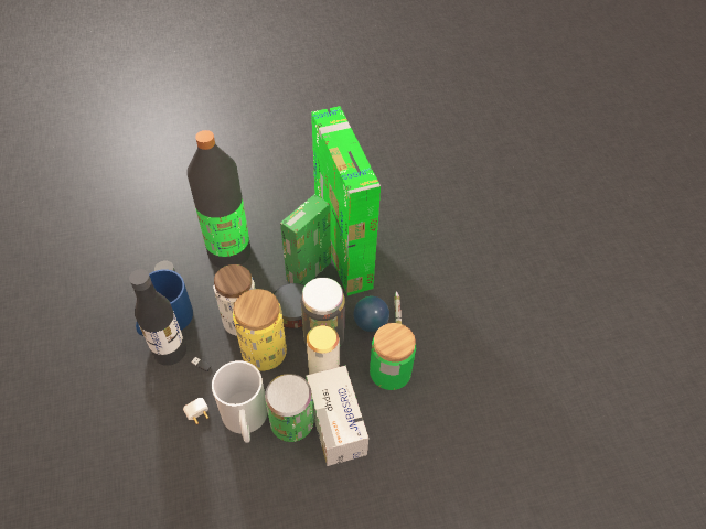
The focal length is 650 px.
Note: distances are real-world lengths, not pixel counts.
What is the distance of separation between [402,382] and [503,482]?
9.06 inches

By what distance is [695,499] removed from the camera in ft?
3.43

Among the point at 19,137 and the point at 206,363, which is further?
the point at 19,137

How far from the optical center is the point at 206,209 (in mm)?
1170

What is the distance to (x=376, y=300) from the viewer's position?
1.19 metres

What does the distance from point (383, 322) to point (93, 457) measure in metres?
0.54

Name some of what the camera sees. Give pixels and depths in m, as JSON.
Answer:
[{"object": "box", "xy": [346, 197], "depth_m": 1.064}, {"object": "can", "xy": [322, 348], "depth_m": 1.048}, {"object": "ball", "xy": [371, 313], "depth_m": 1.176}, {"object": "jar", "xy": [392, 356], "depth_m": 1.062}]

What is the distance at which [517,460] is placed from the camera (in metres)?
1.08

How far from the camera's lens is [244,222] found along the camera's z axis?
1247 millimetres

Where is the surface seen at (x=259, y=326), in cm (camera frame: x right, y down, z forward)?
(-15.1, 10.1, 105.4)

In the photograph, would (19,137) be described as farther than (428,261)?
Yes

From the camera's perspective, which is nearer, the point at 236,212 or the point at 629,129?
the point at 236,212

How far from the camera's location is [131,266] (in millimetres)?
1307

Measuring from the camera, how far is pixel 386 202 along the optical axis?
1425mm

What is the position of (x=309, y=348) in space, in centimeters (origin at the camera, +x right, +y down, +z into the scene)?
(-7.1, 13.7, 105.8)

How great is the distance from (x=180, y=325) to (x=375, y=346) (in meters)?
0.38

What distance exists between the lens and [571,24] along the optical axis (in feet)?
6.07

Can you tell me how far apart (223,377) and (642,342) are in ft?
2.54
